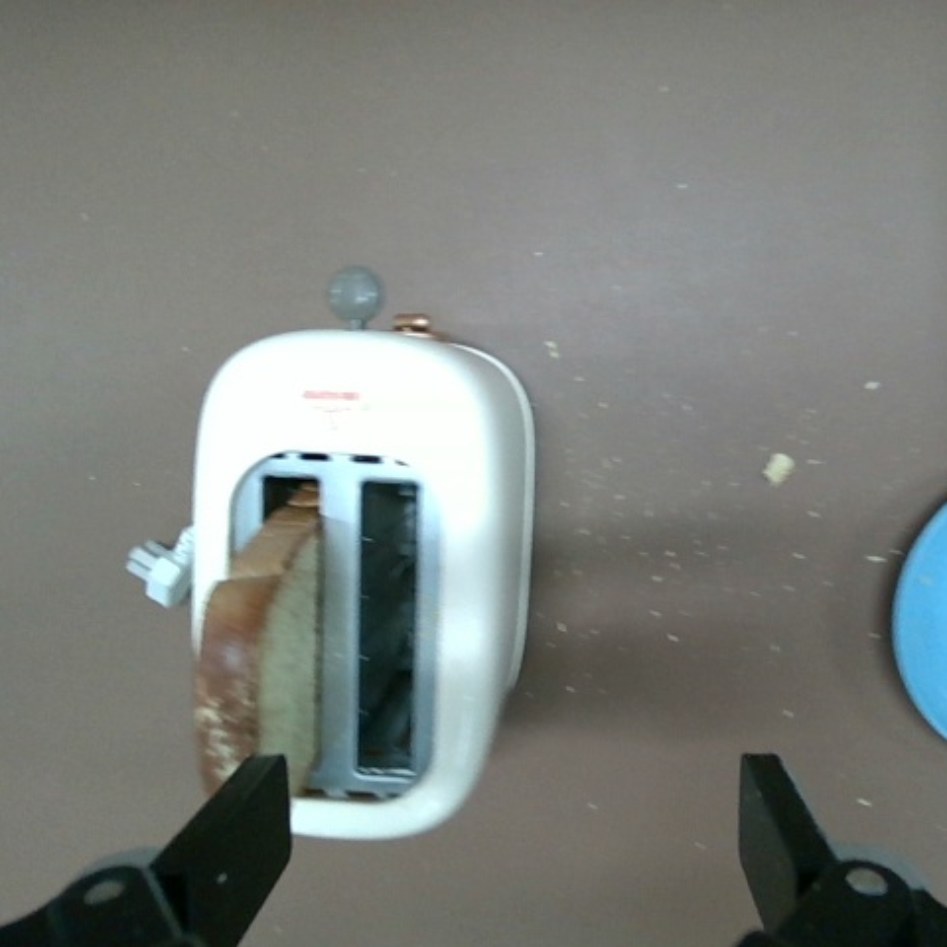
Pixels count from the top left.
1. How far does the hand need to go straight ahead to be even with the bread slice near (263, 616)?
About 9.1 cm.
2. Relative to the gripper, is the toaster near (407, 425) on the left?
Yes.
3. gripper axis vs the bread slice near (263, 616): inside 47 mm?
No.
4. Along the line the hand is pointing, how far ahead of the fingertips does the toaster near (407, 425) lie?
About 15.3 cm.
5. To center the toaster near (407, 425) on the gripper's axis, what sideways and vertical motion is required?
5.4 cm left / 7.2 cm up.
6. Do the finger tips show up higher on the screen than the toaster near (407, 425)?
No.
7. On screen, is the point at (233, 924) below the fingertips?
Yes.
